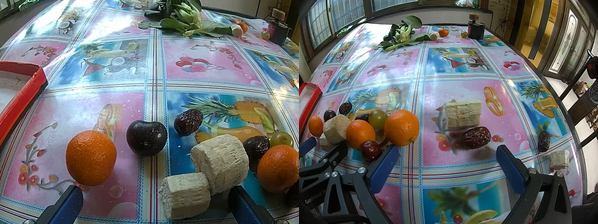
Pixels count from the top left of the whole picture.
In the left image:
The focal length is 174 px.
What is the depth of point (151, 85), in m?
0.181
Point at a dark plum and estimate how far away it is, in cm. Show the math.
Position in the image: (147, 138)
Edges: (126, 137), (166, 140)
Size in pixels = sqrt((166 - 126)^2 + (140 - 137)^2) = 40 px
Real size: about 2.9 cm
Distance from the camera = focal length * real size / size in pixels = 174 * 2.9 / 40 = 12.6 cm
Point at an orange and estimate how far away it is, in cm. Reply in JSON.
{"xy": [90, 161], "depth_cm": 9.5}
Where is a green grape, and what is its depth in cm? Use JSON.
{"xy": [281, 139], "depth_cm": 11.4}
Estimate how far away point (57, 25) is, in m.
0.261
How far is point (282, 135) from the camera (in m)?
0.115
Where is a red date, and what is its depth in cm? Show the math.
Position in the image: (188, 121)
Edges: (183, 112), (195, 131)
Size in pixels = sqrt((195 - 183)^2 + (131 - 112)^2) = 22 px
Real size: about 1.8 cm
Distance from the camera = focal length * real size / size in pixels = 174 * 1.8 / 22 = 14.2 cm
